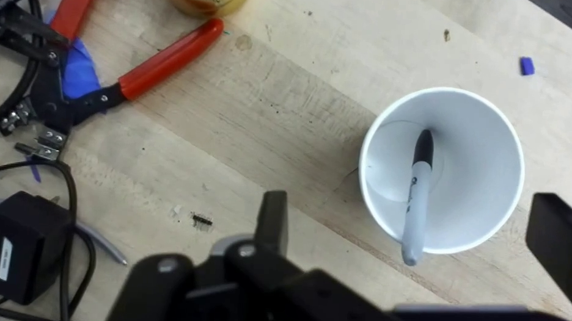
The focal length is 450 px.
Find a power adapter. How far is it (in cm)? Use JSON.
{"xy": [30, 223], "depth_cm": 28.9}
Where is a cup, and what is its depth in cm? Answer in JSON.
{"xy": [478, 154], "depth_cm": 27.9}
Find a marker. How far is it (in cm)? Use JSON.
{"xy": [413, 238], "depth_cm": 22.4}
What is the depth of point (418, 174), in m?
0.274
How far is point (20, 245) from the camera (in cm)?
28.9
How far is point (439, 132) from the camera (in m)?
0.318
